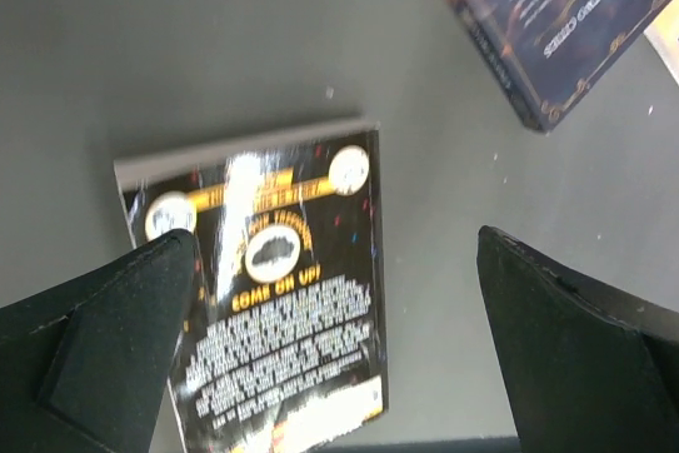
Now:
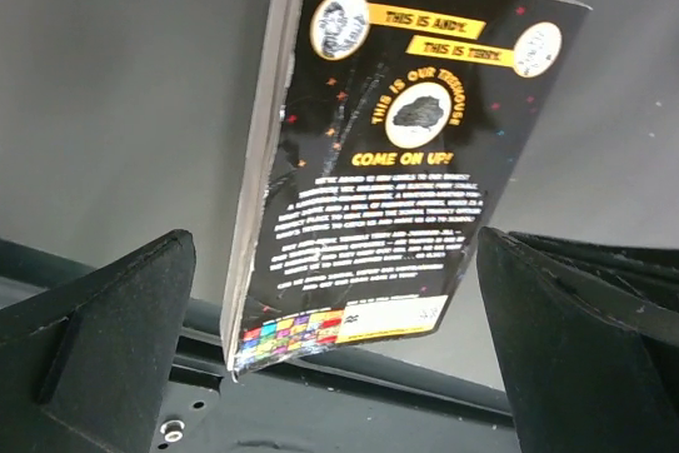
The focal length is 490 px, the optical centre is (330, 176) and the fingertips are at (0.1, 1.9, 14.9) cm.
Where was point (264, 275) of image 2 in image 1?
[196, 423]
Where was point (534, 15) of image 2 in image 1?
[332, 148]
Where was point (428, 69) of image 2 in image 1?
[263, 220]
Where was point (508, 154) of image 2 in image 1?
[369, 251]
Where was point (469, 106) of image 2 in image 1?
[314, 231]
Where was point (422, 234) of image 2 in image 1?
[327, 338]
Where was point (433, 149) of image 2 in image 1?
[300, 271]
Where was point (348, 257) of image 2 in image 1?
[268, 379]
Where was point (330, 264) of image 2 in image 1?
[255, 391]
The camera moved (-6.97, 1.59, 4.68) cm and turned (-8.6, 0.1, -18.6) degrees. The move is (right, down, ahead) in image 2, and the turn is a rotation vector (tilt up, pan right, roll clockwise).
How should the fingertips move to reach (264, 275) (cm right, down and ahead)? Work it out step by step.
In image 1: (196, 423)
Lens distortion: small
Without the rotation = (196, 423) rotated by (8.6, -0.1, 18.6) degrees = (146, 287)
Parallax in x = 146 - 264 = -118 px
Pixels from centre = 146 - 330 = -184 px
Depth = (focal length * move right - pixels from centre * move ahead) / parallax = (490 * (-6.97) - (-184) * 4.68) / (-118) = (-3415.3 - (-861.12)) / (-118) = -2554.18 / (-118) = 21.6 cm
Right of the camera = (x - centre x) * depth / focal length = (264 - 330) * 21.6 / 490 = -2.9 cm
Down from the camera = (y - centre y) * depth / focal length = (275 - 176) * 21.6 / 490 = 4.4 cm
From the fingertips = (right, down, depth) - fingertips = (-2.9, 4.4, 21.6) - (0.1, 1.9, 14.9) = (-3.0, 2.5, 6.7) cm
Between the fingers? no
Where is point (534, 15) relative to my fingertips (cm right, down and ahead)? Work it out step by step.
In image 1: (332, 148)
Lens distortion: small
Without the rotation = (332, 148) rotated by (8.6, -0.1, 18.6) degrees = (352, 76)
Parallax in x = 352 - 534 = -182 px
Pixels from centre = 352 - 330 = 22 px
Depth = (focal length * move right - pixels from centre * move ahead) / parallax = (490 * (-6.97) - 22 * 4.68) / (-182) = (-3415.3 - 102.96) / (-182) = -3518.26 / (-182) = 19.3 cm
Right of the camera = (x - centre x) * depth / focal length = (534 - 330) * 19.3 / 490 = 8.0 cm
Down from the camera = (y - centre y) * depth / focal length = (15 - 176) * 19.3 / 490 = -6.3 cm
From the fingertips = (right, down, depth) - fingertips = (8.0, -6.3, 19.3) - (0.1, 1.9, 14.9) = (7.9, -8.2, 4.4) cm
Between the fingers? no
